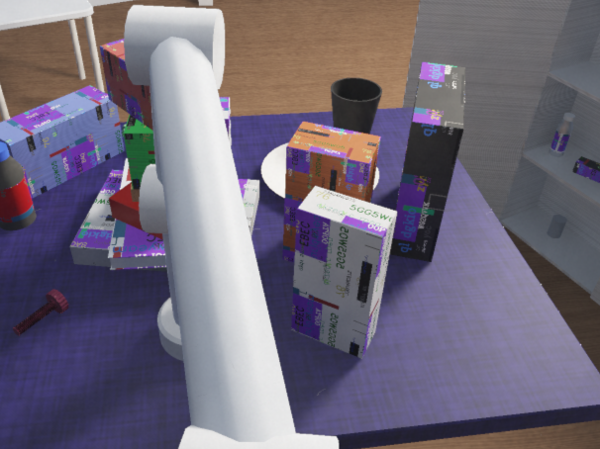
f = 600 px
If I'm looking through this camera, how far away is the bolt @ x=47, y=309, in cm? Round it.
=> Approx. 69 centimetres.
Taking depth into account, what's the distance between the box @ x=61, y=137 and pixel x=320, y=293, in cm? Round it.
=> Approx. 47 centimetres.
Pixel x=117, y=138 or pixel x=320, y=293, which one's closer?
=> Pixel x=320, y=293.
From the camera, how far is the box @ x=61, y=137, in cm? Round it.
=> Approx. 86 centimetres.
